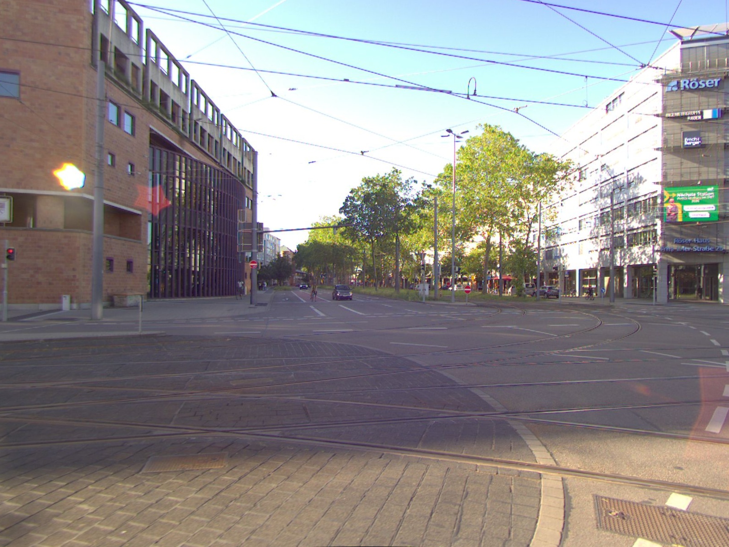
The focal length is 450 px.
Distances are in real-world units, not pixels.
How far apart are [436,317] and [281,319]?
6.51 metres

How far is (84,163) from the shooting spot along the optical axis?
27.0 metres

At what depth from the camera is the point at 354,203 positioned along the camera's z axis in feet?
184

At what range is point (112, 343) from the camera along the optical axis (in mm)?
10619

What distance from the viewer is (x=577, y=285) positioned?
62708mm

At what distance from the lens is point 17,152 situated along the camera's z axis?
25.7 meters

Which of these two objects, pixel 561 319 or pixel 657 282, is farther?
pixel 657 282

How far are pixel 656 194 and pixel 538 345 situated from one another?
4362 cm

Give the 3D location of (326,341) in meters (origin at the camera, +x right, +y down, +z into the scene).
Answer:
(-0.94, 1.64, 11.25)

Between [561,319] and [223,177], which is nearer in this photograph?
[561,319]

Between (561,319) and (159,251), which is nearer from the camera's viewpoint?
(561,319)

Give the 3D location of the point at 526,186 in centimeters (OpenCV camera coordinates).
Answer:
(1884, -974, 5208)

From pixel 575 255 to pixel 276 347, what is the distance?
61.8 meters

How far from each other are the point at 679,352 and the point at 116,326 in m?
15.9

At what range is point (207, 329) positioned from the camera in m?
13.9

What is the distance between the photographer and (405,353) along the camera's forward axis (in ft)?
30.8

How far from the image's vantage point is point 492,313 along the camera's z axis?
70.7 feet

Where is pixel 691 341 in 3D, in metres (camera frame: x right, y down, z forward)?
(8.83, 1.77, 12.00)

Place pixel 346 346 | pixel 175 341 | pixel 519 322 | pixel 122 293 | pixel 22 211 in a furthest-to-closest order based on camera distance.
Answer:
pixel 22 211 > pixel 122 293 > pixel 519 322 > pixel 175 341 > pixel 346 346

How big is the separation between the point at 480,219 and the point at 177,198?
31801mm

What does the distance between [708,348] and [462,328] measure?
6.29 meters

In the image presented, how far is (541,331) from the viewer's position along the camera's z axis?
1402 cm

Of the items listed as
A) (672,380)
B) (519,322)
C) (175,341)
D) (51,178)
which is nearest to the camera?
(672,380)
